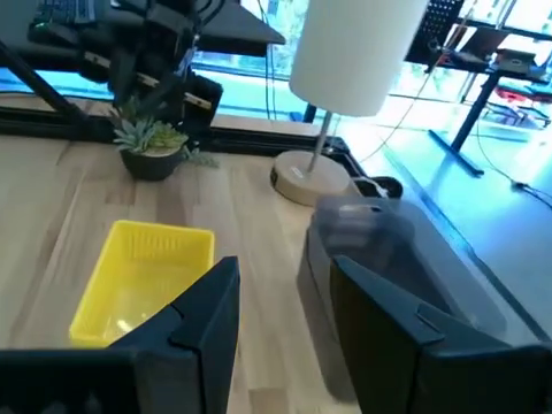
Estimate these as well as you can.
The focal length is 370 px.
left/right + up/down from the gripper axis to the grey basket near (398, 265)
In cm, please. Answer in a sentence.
Aligning the claw with the grey basket near (398, 265) in the tool frame takes 18 cm right and 18 cm down.
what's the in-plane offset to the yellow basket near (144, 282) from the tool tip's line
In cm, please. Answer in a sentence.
Aiming the tool tip at the yellow basket near (144, 282) without moving forward requires 14 cm left and 18 cm down.
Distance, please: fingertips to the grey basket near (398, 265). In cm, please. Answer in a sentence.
The grey basket near (398, 265) is located 41 cm from the end effector's fingertips.
